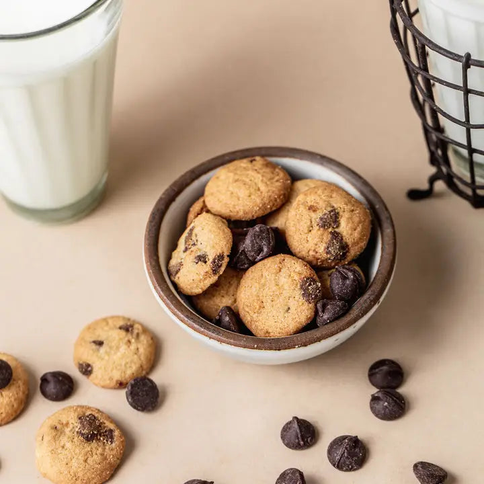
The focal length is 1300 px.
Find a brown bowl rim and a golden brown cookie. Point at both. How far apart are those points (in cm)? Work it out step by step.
Brown bowl rim: at (287, 340), depth ≈ 46.2 cm
Golden brown cookie: at (247, 189), depth ≈ 49.0 cm
Offset across the image ≈ 5.6 cm
Depth offset = 49.0 − 46.2 = 2.8 cm
Straight-line distance = √(offset across the image² + depth offset²) = √(5.6² + 2.8²) = 6.3 cm
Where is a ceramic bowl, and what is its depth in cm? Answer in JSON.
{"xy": [253, 345], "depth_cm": 46.1}
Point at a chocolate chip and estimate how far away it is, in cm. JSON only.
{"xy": [347, 453], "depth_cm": 47.1}
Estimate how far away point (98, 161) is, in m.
0.546
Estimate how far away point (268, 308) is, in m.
0.472
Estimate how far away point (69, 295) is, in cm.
52.6
